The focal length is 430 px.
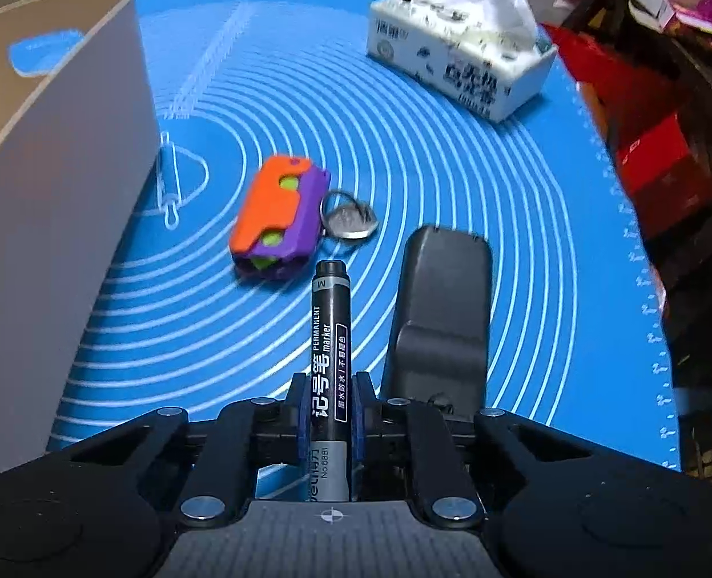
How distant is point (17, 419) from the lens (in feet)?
0.405

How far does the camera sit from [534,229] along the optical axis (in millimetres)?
244

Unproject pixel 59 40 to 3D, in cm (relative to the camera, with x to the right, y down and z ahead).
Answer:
(-33.8, -29.0, 34.2)

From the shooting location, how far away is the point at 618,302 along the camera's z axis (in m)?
0.223

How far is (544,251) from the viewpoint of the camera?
23.6 centimetres

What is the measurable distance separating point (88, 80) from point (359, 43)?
264mm

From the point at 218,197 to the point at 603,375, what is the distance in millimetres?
239

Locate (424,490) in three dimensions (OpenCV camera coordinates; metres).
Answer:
(0.011, 0.033, 0.063)

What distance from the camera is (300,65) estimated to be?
31.2 centimetres

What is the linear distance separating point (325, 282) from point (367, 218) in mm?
93

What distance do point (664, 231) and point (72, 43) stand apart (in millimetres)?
938

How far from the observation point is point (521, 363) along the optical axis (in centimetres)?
20.0

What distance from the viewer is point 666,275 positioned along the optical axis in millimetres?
562

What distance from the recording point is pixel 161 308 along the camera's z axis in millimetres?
199

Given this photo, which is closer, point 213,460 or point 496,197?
point 213,460

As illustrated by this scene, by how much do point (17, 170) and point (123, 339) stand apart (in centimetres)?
10.5

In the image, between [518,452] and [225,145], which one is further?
[225,145]

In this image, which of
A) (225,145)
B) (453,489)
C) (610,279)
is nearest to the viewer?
(453,489)

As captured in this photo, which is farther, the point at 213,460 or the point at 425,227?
the point at 425,227

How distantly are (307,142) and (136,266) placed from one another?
13.2cm

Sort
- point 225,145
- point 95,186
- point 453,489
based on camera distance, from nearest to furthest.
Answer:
point 453,489 < point 95,186 < point 225,145

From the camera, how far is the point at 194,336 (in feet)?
0.633

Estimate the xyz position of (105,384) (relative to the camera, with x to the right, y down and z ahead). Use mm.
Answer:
(-119, 46, 176)
